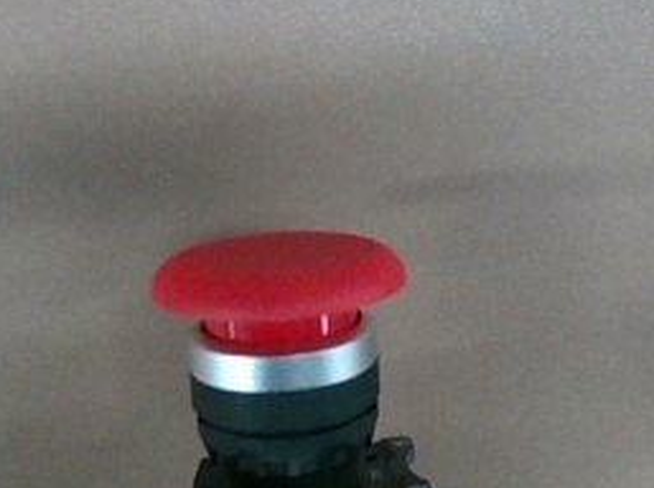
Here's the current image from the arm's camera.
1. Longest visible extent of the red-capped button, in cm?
3.6 centimetres
